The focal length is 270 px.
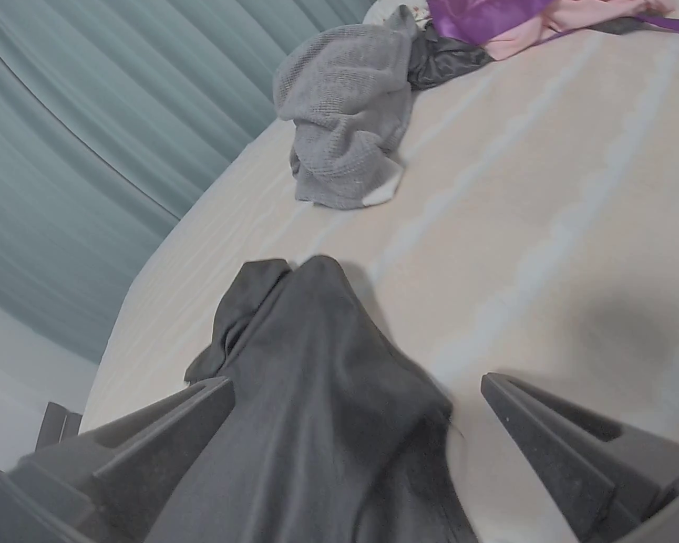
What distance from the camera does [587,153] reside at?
0.353 ft

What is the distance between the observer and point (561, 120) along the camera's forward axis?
0.129 metres

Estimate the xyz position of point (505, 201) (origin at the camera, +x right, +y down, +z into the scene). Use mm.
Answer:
(92, -37, 133)

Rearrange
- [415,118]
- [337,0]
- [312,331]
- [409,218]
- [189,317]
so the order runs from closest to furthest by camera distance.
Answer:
1. [312,331]
2. [409,218]
3. [415,118]
4. [189,317]
5. [337,0]

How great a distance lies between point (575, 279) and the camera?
0.091m

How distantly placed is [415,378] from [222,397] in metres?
0.076

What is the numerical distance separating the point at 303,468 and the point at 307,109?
0.249 meters

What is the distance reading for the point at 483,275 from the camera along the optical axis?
122 millimetres

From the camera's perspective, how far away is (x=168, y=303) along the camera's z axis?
45.3 centimetres

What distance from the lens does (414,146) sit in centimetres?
21.9

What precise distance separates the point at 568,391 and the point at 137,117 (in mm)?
1585

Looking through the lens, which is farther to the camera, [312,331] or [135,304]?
[135,304]

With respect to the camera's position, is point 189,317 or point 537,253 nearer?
point 537,253

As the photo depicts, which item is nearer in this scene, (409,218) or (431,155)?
(409,218)

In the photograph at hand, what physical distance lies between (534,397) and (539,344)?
0.033 m

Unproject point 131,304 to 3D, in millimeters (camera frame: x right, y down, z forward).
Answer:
(-727, 127, 823)

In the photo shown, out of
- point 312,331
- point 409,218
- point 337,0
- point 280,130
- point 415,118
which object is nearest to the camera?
point 312,331

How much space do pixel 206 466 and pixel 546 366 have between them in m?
0.219

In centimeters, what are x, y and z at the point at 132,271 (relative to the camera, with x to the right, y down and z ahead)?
(-127.1, 2.4, 144.1)

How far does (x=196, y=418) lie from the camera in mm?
73

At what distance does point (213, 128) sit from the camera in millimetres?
1144

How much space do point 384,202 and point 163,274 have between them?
67.6 centimetres

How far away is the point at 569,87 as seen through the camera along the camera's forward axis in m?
0.133
